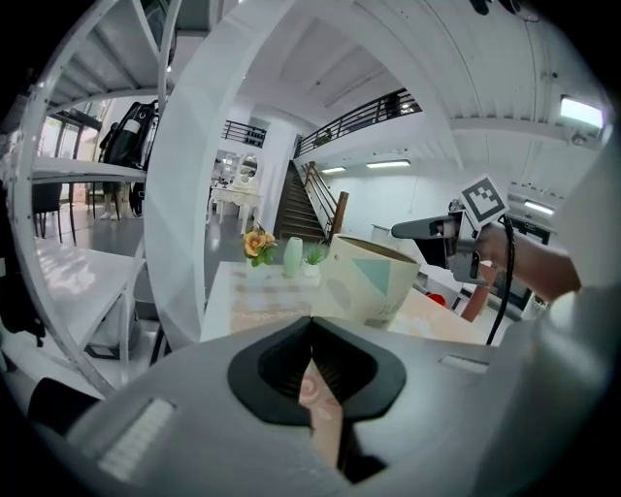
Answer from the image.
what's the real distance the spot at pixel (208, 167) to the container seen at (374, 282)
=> 71.7 cm
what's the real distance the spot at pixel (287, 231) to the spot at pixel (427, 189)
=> 316.9 cm
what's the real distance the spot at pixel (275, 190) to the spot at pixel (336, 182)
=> 297.5 cm
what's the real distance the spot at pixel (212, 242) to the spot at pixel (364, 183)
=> 396.3 cm
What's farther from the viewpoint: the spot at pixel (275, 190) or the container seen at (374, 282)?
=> The spot at pixel (275, 190) is farther.
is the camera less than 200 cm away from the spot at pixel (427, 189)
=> No.
